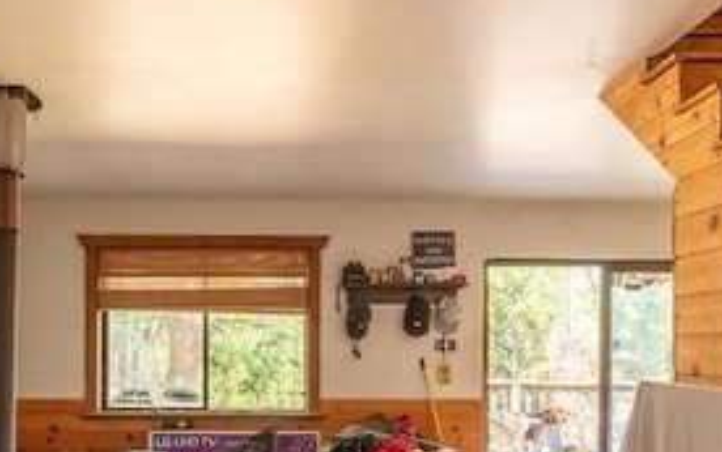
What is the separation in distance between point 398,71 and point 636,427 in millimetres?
1593

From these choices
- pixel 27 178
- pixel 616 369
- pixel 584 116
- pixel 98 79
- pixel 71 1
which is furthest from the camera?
pixel 616 369

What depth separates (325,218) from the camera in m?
5.70

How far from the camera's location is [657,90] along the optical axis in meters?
2.90

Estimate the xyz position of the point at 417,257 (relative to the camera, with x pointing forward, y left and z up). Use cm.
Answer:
(578, -41, -27)

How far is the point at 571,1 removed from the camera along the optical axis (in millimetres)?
2451

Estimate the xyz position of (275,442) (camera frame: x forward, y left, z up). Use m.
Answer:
(4.87, 0.60, -1.53)

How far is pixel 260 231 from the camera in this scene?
220 inches

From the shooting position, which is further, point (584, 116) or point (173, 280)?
point (173, 280)

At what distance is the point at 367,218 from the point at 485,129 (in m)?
2.01

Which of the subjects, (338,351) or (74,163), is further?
(338,351)

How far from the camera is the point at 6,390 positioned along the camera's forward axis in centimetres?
296

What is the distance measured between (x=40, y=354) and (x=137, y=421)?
0.94 meters

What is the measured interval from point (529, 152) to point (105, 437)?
3604mm

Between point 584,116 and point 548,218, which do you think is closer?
point 584,116

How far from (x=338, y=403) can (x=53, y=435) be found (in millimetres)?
2236

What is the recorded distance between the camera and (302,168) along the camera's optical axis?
465 centimetres

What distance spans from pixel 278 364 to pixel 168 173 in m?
1.78

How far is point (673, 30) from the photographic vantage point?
2.71 meters

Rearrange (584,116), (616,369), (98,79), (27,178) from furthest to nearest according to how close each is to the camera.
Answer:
(616,369) → (27,178) → (584,116) → (98,79)

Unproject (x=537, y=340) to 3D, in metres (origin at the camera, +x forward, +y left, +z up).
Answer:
(6.30, -1.45, -1.01)

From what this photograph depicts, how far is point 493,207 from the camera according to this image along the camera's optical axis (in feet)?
19.5

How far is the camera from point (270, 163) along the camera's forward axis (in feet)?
14.7
